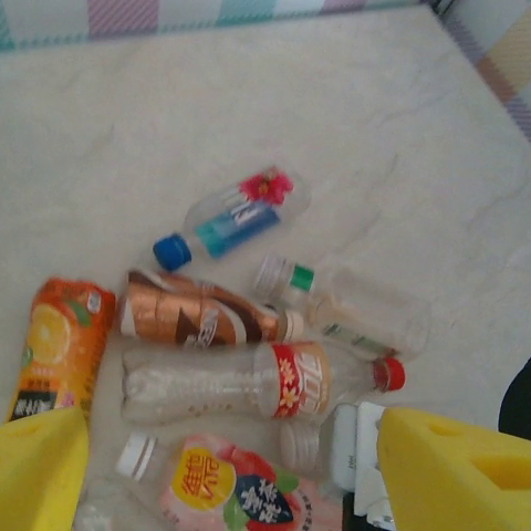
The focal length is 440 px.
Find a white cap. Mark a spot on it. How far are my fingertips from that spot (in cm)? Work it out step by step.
Where the fingertips would meet: pixel (233, 431), depth ≈ 9.3 cm
White cap: pixel (141, 445), depth ≈ 30.6 cm
Forward = object depth - fingertip depth = 30.6 - 9.3 = 21.3 cm
Right of the fingertips ≈ -6.3 cm
Down from the fingertips ≈ 9.1 cm
Total distance = sqrt(forward^2 + right^2 + down^2) = sqrt(21.3^2 + (-6.3)^2 + 9.1^2) = 24.0 cm
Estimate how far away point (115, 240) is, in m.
0.415
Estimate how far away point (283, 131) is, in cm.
52.1
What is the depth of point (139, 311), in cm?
33.2
